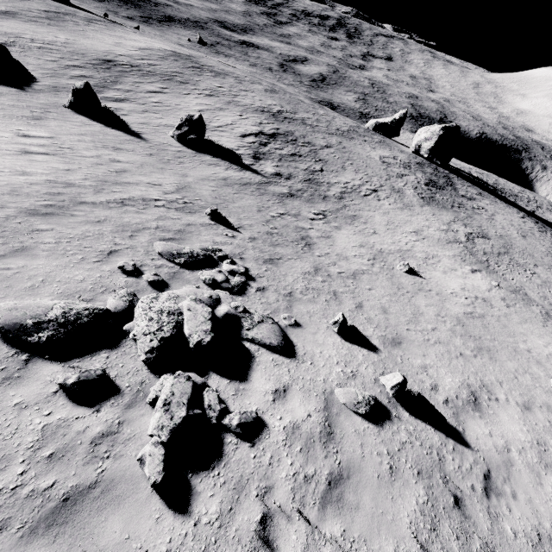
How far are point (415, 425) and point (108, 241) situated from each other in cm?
1069

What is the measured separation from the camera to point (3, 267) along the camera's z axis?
22.9 feet

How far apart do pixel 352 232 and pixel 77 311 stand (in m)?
16.0

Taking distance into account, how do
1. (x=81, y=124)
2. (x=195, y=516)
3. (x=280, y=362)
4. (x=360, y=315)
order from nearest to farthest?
(x=195, y=516), (x=280, y=362), (x=360, y=315), (x=81, y=124)

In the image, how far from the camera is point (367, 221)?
21031mm

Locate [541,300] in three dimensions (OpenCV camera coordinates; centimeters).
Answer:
(1664, 154, 1731)

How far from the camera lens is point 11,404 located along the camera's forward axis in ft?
14.9

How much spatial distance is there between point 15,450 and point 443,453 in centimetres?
832

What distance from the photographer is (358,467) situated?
5.46 metres

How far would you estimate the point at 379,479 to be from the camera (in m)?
5.41

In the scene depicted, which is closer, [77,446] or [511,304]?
[77,446]

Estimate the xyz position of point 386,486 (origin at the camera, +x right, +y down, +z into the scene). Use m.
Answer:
(2.15, 4.08, 5.34)

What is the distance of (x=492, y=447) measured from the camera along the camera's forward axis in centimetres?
714

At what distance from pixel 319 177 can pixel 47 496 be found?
86.0 ft

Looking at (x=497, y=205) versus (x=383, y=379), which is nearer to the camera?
(x=383, y=379)

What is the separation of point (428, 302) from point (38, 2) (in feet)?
257

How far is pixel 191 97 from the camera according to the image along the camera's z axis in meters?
32.8

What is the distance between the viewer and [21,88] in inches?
925

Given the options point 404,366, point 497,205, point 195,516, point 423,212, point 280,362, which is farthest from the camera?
point 497,205

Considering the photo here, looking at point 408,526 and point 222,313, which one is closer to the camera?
point 408,526

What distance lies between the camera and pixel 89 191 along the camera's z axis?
12195mm

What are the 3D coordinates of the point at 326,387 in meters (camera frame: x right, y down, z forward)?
(1.27, 2.81, 6.95)

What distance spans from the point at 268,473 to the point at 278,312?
485 centimetres
